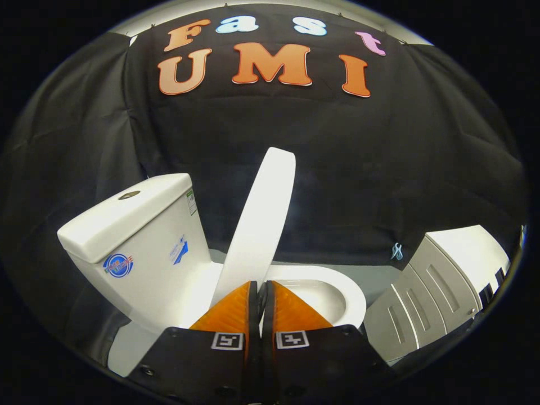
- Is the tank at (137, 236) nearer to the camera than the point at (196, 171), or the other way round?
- the tank at (137, 236)
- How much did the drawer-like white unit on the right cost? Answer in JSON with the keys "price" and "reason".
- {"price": null, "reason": "The photo can't show what it cost."}
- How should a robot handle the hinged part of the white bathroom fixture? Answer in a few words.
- Swing it slowly; don't let it slam.
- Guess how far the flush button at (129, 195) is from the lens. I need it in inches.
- 11.5 in
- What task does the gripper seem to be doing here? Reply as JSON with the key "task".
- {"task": "moving the toilet lid, either raising or lowering it"}
